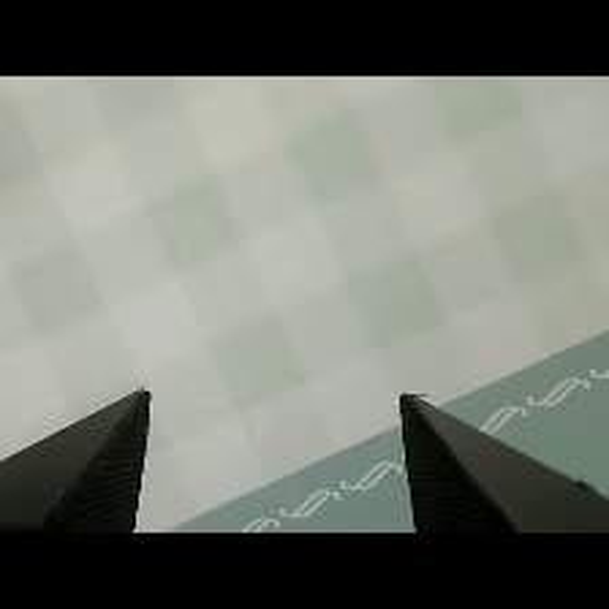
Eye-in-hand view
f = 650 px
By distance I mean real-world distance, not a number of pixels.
From point (164, 354) to point (284, 120) it is 5.2 inches.
Point (398, 275) is at a depth of 13.0 inches.
The image puts point (101, 335) at a depth of 13.1 inches.
As far as I can tell, point (164, 354) is 13.1 inches from the camera.
Point (496, 207) lies at roughly 12.9 inches from the camera.
